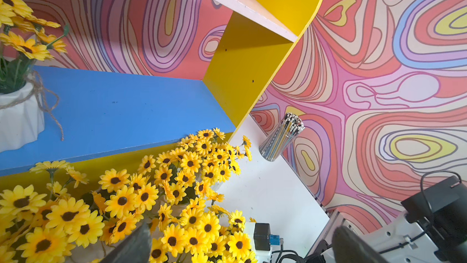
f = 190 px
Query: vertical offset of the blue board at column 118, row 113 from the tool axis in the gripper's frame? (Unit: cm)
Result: For the arm to point straight at the blue board at column 118, row 113, its up/down shift in gripper coordinates is 4.4 cm down.
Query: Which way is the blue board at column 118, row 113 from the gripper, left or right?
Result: left
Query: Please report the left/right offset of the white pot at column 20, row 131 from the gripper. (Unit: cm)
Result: Roughly 26.8 cm left for the white pot at column 20, row 131.
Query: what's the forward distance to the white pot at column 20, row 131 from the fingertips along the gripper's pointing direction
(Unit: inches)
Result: 5.5 in along the approach axis.
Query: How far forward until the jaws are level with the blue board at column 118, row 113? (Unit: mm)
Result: Roughly 267 mm ahead of the tips.
